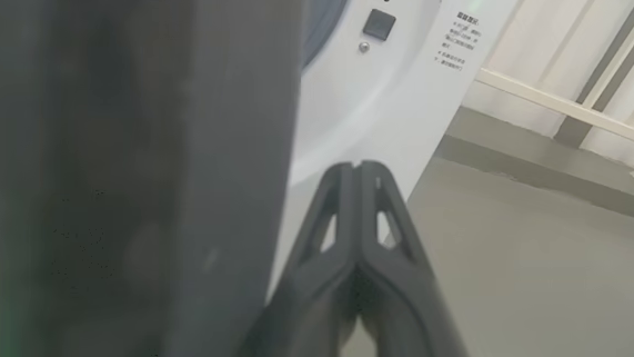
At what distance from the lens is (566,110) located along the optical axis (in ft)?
4.90

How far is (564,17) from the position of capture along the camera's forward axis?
1448mm

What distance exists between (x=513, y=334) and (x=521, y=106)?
969mm

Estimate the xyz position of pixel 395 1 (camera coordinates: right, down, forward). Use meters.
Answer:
(0.064, -0.142, 0.425)

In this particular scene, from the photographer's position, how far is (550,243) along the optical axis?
4.287 ft

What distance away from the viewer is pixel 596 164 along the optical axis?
1747 millimetres

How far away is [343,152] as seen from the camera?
47.4cm

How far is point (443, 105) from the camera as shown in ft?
1.53

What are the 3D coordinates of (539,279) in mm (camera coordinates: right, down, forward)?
(473, 216, 1145)

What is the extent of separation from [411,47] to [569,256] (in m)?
1.04

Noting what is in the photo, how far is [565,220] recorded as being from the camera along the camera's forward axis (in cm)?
144.5

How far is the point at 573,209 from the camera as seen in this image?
153.0 cm

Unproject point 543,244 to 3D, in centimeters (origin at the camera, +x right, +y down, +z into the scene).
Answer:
(54.4, 15.9, 128.2)

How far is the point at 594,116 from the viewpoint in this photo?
4.958 feet

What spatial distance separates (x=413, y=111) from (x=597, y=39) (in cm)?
132.5
